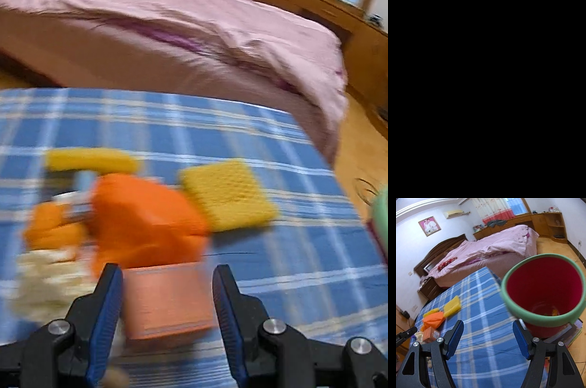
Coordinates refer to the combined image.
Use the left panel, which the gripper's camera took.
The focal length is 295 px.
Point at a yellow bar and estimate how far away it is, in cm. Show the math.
Position in the image: (89, 162)
Endpoints: (45, 160), (140, 162)
Apparent size = sqrt((140 - 45)**2 + (162 - 160)**2) = 95 px
Real size ~ 7.9 cm
Distance = focal length * real size / apparent size = 295 * 7.9 / 95 = 24.5 cm
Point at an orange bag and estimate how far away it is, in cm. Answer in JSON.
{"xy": [146, 222], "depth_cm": 17.3}
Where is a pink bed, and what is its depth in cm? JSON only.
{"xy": [165, 19], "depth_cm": 87.1}
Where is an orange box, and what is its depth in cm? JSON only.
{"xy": [165, 303], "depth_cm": 15.7}
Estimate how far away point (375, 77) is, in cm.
215.8
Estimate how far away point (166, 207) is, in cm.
20.0
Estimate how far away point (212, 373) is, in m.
0.17
